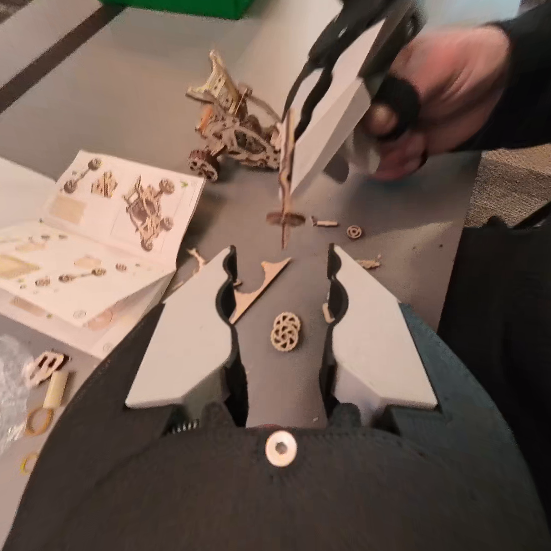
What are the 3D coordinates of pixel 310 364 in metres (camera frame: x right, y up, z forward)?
(0.027, -0.069, 0.194)

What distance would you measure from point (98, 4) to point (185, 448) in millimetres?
681

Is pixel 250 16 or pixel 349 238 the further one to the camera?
pixel 250 16

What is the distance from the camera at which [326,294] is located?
0.699 ft

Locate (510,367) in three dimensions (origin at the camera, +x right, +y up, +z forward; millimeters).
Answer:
(139, -54, 144)

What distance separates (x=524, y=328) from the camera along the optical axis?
14.5 cm

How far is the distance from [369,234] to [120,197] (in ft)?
0.791

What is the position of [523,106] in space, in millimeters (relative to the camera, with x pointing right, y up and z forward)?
(185, 125, 181)

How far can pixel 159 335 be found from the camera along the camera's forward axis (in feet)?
0.262

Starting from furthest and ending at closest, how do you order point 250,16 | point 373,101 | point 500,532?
1. point 250,16
2. point 373,101
3. point 500,532

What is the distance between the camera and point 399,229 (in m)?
0.228

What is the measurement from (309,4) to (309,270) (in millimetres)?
435

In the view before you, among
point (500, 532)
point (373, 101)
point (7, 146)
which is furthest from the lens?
point (7, 146)

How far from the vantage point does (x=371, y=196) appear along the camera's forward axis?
0.244 metres

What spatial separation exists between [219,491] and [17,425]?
25.0 centimetres

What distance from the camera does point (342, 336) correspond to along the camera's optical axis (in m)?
0.078

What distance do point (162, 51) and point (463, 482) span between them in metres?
0.519

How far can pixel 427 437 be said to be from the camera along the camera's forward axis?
0.176 ft

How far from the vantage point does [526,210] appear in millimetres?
945

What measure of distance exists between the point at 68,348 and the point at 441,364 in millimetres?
268

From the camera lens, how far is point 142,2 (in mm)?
406

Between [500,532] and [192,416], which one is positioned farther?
[192,416]

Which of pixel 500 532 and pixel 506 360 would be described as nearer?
pixel 500 532
